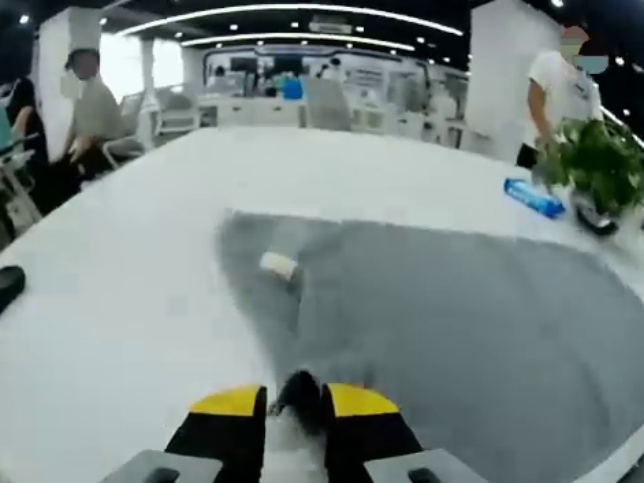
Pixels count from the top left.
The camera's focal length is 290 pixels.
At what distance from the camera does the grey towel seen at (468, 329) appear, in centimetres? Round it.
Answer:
Roughly 23cm
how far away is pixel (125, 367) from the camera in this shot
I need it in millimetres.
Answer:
Roughly 159mm
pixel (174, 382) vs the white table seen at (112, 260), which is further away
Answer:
The white table seen at (112, 260)
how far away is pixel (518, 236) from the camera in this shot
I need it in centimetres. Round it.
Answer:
Roughly 43cm
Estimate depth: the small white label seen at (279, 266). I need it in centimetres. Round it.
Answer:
Roughly 27cm
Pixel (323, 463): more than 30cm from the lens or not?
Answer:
No
